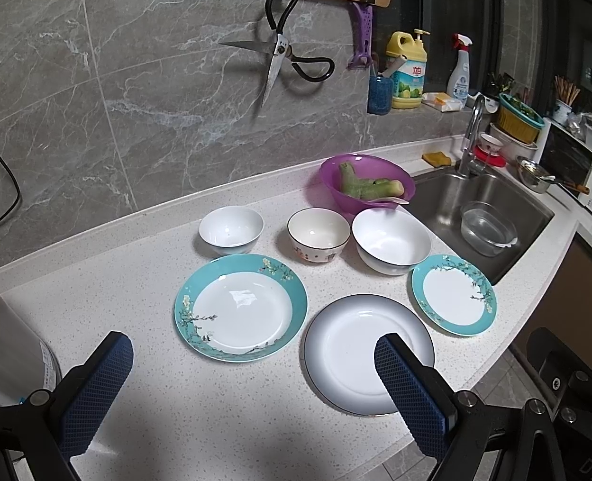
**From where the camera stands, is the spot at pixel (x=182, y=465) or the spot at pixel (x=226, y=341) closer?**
Pretty sure it's the spot at pixel (x=182, y=465).

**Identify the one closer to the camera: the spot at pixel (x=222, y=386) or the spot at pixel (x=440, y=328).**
The spot at pixel (x=222, y=386) sits closer.

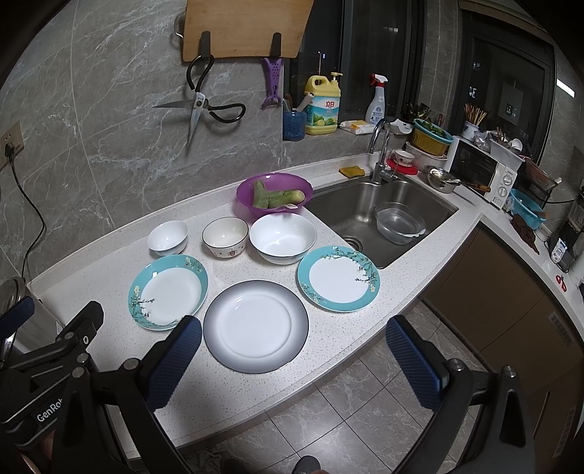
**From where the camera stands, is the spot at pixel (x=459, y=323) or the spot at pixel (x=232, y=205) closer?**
Pretty sure it's the spot at pixel (x=232, y=205).

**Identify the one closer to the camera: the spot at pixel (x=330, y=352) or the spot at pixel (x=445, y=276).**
The spot at pixel (x=330, y=352) sits closer.

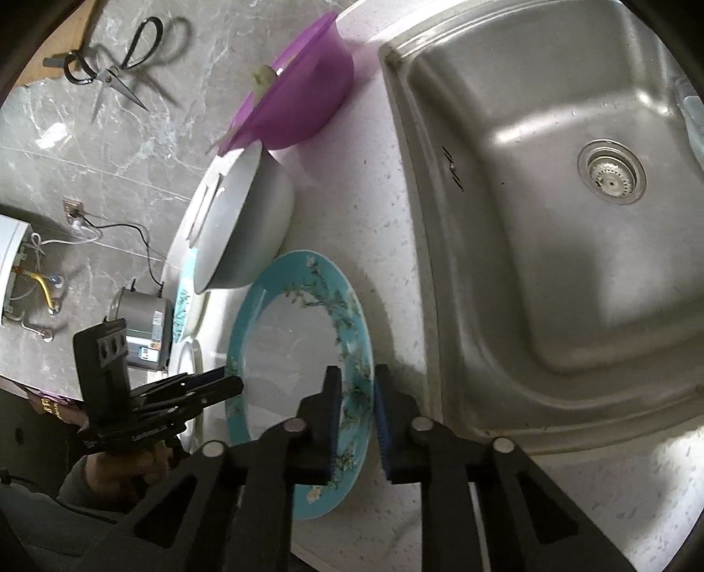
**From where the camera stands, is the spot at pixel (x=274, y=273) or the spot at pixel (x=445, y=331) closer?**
Pretty sure it's the spot at pixel (x=445, y=331).

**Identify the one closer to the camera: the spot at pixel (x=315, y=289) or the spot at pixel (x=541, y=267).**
The spot at pixel (x=315, y=289) sits closer.

